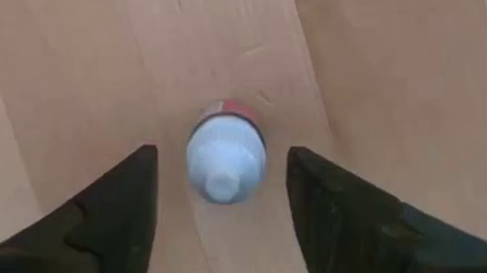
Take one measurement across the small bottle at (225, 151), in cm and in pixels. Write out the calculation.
Physical size ≈ 1.7 cm
Edges: (187, 151), (265, 151)
Size in the image = 265 − 187 = 78 px
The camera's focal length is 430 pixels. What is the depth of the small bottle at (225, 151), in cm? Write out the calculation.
Depth = focal length × physical size / size in the image = 430 × 1.7 / 78 = 9.4 cm
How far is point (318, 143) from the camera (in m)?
0.125
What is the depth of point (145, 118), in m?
0.131
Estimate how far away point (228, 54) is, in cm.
12.5
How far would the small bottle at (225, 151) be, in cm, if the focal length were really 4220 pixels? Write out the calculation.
Depth = focal length × physical size / size in the image = 4220 × 1.7 / 78 = 92.0 cm
